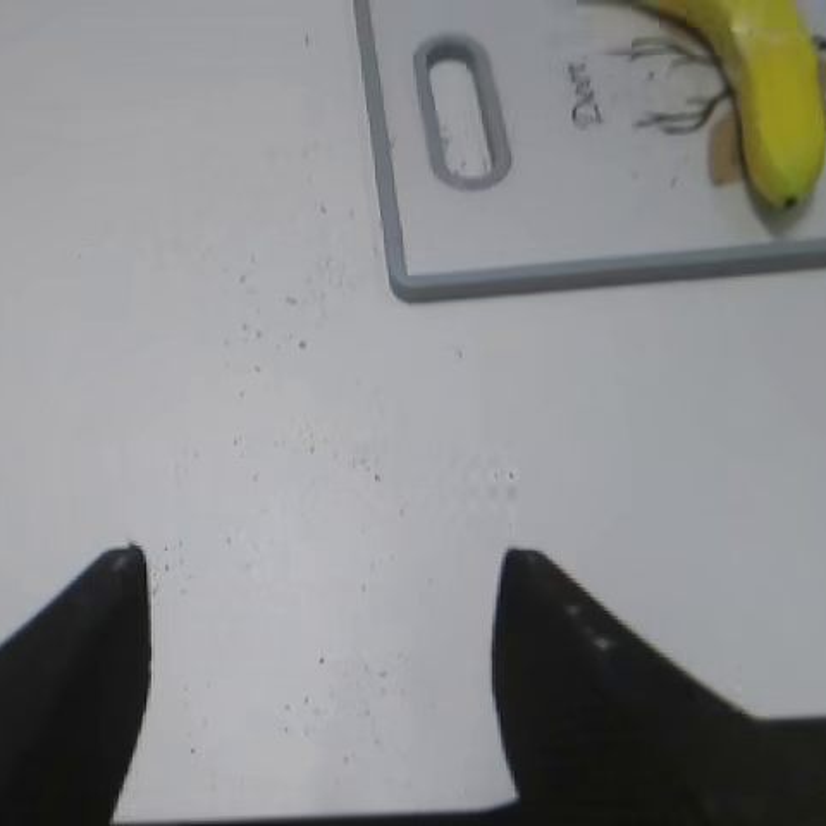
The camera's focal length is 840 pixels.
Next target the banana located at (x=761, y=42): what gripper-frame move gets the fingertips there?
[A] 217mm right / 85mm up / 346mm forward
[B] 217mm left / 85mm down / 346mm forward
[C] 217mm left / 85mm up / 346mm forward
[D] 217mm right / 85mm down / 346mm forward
A
